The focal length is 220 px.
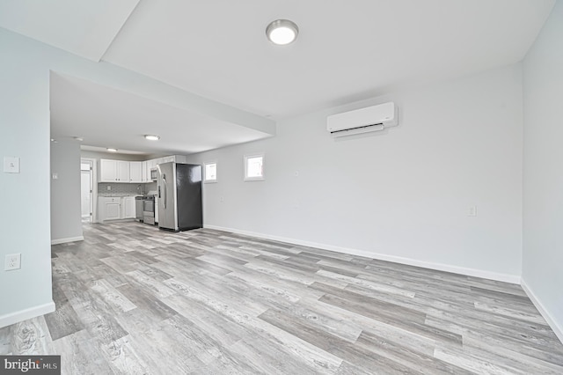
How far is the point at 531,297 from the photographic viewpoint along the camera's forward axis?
2.16 metres

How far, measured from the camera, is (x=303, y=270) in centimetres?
298

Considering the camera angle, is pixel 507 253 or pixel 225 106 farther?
pixel 225 106

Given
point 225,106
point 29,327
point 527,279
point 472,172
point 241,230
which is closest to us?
point 29,327

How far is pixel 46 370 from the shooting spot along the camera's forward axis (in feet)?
4.48

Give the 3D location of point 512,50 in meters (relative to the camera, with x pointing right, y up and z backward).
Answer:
(2.37, 1.40, -2.28)

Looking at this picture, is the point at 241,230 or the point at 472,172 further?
the point at 241,230

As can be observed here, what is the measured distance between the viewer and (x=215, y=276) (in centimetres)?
279

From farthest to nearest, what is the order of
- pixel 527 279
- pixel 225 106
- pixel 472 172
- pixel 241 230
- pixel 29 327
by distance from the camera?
pixel 241 230, pixel 225 106, pixel 472 172, pixel 527 279, pixel 29 327

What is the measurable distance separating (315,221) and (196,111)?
270 cm

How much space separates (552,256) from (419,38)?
215 cm

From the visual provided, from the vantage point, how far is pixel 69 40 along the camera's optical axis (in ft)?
6.47

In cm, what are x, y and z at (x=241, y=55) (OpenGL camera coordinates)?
(-42, 138, -231)

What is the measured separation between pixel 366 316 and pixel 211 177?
17.8 feet

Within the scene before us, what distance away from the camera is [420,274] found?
283 cm

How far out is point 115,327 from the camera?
1.75 metres

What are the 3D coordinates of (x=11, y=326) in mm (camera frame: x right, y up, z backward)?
(-2154, -1107, -1773)

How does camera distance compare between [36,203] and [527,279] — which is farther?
[527,279]

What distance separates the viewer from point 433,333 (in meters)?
1.69

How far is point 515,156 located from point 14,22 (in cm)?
490

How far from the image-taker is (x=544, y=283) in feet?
6.25

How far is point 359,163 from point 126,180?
814cm

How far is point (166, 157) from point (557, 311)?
321 inches
